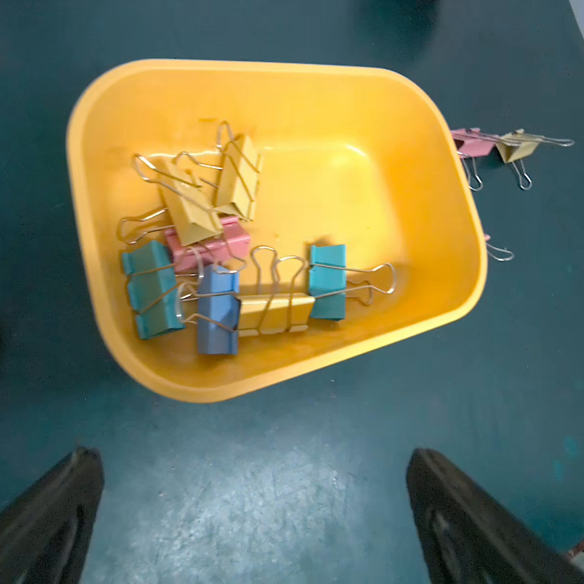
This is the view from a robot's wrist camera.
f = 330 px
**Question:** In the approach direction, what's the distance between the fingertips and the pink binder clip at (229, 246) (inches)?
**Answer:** 5 inches

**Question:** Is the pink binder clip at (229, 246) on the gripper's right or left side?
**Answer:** Left

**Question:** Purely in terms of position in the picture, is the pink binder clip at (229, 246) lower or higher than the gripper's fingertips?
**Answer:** Higher

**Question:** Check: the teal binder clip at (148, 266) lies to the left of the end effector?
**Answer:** Yes

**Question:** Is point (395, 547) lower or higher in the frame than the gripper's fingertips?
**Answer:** Lower

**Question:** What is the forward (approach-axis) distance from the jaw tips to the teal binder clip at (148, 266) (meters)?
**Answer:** 0.11 meters

